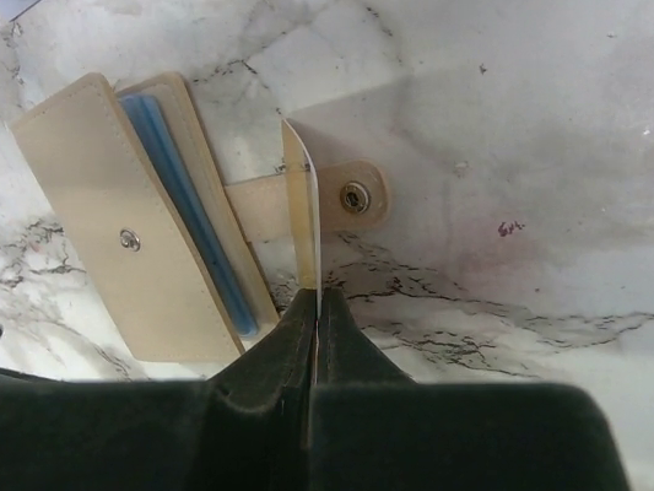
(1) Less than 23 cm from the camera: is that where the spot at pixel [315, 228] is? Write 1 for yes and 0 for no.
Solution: 1
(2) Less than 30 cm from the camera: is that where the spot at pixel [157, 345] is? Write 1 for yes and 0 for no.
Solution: 1
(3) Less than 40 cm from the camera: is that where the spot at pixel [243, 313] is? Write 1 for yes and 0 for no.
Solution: 1
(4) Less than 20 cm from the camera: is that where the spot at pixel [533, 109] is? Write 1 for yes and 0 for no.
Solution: 1
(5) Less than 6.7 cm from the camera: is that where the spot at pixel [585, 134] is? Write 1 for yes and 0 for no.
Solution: 0
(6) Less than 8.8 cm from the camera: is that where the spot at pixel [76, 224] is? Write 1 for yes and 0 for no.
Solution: 0
